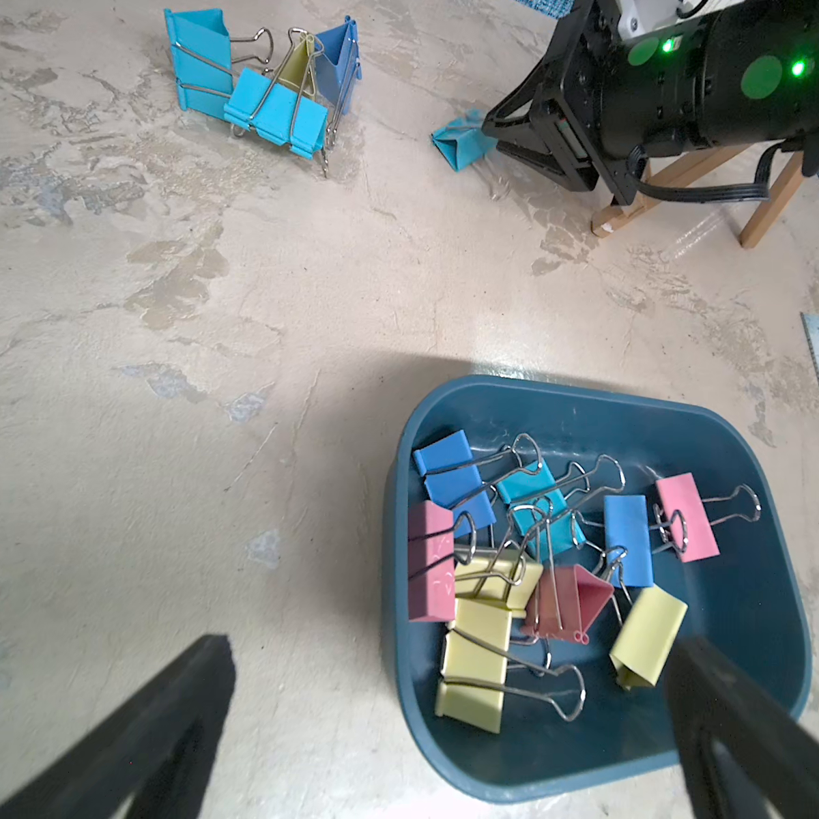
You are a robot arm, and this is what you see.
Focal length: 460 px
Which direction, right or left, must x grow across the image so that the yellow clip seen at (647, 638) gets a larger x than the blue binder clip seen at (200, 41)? right
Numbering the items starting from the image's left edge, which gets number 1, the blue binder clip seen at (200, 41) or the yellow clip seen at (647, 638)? the blue binder clip
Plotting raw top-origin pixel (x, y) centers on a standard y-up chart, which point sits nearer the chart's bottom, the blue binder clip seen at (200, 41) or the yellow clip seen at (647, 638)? the blue binder clip
